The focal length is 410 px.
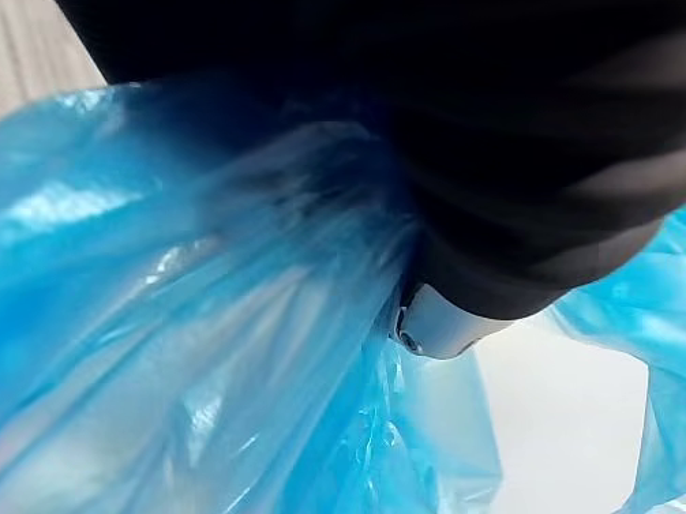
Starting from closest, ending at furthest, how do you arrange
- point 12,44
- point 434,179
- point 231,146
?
point 434,179, point 231,146, point 12,44

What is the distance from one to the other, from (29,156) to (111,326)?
0.04 meters

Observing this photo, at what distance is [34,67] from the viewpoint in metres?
0.83

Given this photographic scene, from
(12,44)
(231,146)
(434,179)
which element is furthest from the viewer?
(12,44)

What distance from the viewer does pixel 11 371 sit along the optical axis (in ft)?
0.28

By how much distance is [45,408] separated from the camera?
8.9cm

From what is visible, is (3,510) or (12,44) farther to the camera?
(12,44)

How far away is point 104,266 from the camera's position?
90 mm

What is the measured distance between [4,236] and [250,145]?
5.4cm

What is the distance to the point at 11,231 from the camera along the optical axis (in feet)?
0.28

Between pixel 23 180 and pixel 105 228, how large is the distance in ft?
0.06

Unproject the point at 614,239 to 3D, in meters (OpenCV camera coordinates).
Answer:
(0.043, -0.003, 0.066)

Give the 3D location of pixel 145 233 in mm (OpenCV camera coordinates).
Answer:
(-44, -5, 92)

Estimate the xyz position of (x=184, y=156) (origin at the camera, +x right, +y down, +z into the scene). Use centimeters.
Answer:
(-3.4, -2.2, 9.2)

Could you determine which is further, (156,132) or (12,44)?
(12,44)

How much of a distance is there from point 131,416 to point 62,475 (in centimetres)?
1.8

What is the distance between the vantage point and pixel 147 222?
0.09 m

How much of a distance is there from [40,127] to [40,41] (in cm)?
102.1

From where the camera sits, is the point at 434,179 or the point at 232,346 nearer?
the point at 434,179

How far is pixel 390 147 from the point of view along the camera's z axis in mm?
80

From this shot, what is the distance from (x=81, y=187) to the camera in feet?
0.29

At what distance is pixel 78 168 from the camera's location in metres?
0.09

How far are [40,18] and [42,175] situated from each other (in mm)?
1065
